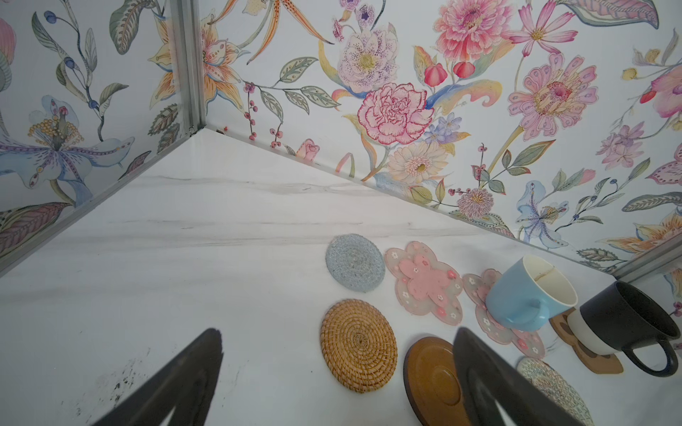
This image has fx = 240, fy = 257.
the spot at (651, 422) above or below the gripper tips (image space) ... Below.
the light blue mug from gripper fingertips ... 39 centimetres.
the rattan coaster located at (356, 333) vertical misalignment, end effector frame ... Down: 20 centimetres.
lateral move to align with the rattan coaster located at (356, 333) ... Right: 3 centimetres.
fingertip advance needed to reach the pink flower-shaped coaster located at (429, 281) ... 27 centimetres.
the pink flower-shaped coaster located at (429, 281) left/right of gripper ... Right.
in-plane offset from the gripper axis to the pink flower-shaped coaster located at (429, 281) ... Right: 17 centimetres and down: 22 centimetres.
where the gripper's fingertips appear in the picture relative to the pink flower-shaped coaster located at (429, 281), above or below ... Below.
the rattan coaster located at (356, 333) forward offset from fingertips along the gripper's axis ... 16 centimetres.
